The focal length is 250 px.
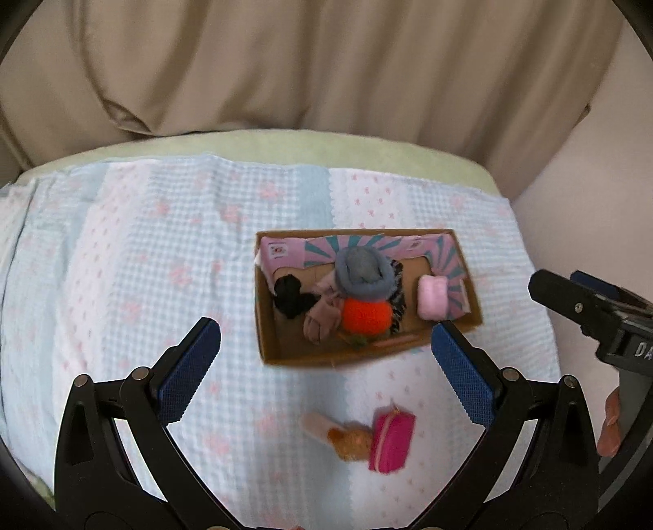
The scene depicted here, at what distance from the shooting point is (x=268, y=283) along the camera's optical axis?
37.3cm

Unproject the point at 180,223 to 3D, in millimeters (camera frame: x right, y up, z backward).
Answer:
(-302, 60, -453)

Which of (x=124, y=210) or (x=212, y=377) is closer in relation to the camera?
(x=212, y=377)

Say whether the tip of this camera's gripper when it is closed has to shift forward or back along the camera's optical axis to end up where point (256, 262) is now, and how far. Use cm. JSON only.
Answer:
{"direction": "forward", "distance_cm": 20.6}

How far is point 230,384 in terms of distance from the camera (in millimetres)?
346

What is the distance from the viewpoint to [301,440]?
0.32 meters

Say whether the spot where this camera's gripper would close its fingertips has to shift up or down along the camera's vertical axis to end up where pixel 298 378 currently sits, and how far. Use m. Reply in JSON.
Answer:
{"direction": "down", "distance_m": 0.167}

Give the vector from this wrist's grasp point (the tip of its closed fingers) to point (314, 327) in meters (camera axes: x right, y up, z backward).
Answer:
(-0.019, -0.076, -0.231)

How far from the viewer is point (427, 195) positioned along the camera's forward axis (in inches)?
23.18

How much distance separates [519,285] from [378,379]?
0.45 m

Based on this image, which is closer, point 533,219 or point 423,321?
point 423,321

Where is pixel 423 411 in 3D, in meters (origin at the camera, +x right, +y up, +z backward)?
(0.173, -0.286, -0.363)

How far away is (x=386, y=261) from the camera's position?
36.6cm

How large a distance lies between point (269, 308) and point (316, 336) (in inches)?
3.19

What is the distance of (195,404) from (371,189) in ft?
1.85

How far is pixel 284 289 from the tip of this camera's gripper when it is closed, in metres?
0.26

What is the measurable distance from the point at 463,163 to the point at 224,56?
0.73 meters

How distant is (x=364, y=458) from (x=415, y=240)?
0.36 metres

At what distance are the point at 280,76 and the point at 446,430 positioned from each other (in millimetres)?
789

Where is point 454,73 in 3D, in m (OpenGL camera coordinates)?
(0.303, 0.429, -0.430)

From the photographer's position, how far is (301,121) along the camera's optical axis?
1.905ft

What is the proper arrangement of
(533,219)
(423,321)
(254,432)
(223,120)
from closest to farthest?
(254,432), (423,321), (223,120), (533,219)

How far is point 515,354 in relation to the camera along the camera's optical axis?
0.42 m

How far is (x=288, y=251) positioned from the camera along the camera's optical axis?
0.37m

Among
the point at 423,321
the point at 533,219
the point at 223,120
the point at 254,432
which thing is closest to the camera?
the point at 254,432

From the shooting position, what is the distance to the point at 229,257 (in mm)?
437

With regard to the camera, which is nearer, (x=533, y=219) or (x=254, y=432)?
(x=254, y=432)
